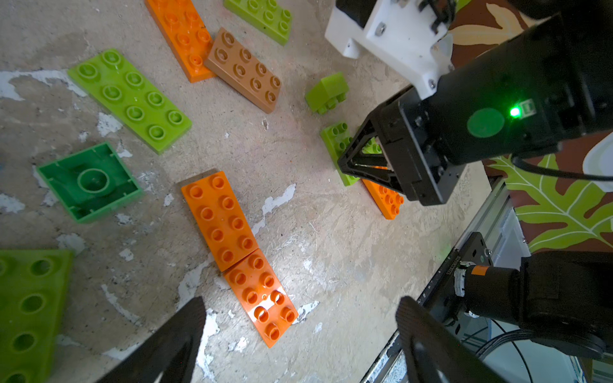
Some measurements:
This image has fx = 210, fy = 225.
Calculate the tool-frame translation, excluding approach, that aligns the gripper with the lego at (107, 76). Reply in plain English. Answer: To line the gripper up with the lego at (107, 76) in its own frame, it should move 12.6 centimetres left and 8.6 centimetres up.
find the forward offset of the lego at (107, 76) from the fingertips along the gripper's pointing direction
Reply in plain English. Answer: The approach-axis offset between the TCP and the lego at (107, 76) is 9.1 centimetres.
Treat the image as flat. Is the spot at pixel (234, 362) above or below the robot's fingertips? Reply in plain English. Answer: In the image, the spot at pixel (234, 362) is below the robot's fingertips.
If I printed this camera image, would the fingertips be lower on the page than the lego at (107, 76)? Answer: Yes.
